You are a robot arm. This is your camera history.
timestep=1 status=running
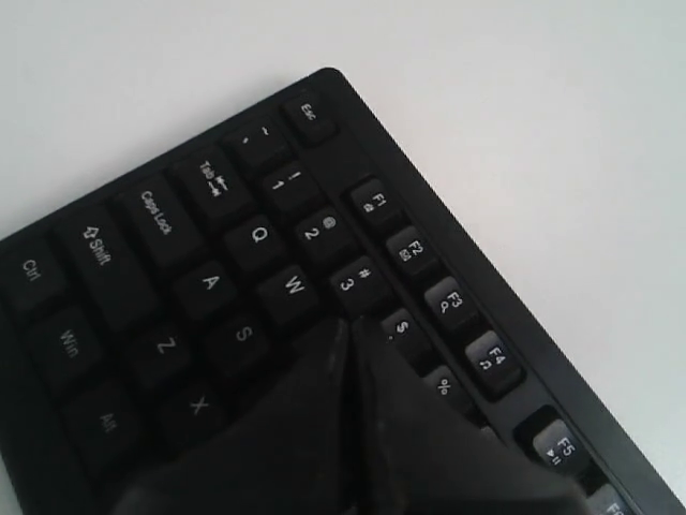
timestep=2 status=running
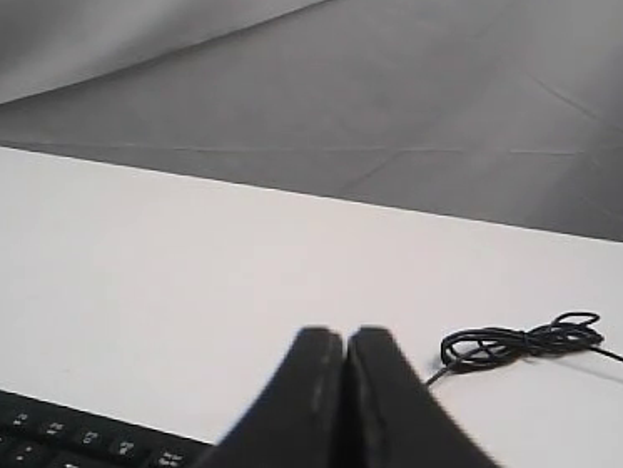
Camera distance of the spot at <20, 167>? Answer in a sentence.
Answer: In camera coordinates, the spot at <20, 167> has a depth of 76.9 centimeters.
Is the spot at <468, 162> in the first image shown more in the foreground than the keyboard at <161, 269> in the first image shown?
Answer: no
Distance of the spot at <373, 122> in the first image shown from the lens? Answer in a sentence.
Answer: Along the camera's viewing axis, the spot at <373, 122> in the first image shown is 17.7 centimeters out.
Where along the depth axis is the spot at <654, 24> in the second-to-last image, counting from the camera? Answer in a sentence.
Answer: Relative to the camera, the spot at <654, 24> in the second-to-last image sits at a depth of 23.0 centimeters.
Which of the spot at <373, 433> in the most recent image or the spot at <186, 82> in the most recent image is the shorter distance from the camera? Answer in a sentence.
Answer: Between the spot at <186, 82> in the most recent image and the spot at <373, 433> in the most recent image, the nearer to the camera turns out to be the spot at <373, 433> in the most recent image.
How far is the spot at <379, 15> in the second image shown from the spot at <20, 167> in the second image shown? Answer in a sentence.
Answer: The estimated distance from the spot at <20, 167> in the second image shown to the spot at <379, 15> in the second image shown is 53.1 centimeters.
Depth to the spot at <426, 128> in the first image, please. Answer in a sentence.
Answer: Seen from the camera, the spot at <426, 128> in the first image lies at a depth of 19.9 centimeters.
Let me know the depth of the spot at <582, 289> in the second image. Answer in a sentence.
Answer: Measured from the camera, the spot at <582, 289> in the second image is 60.4 centimeters away.
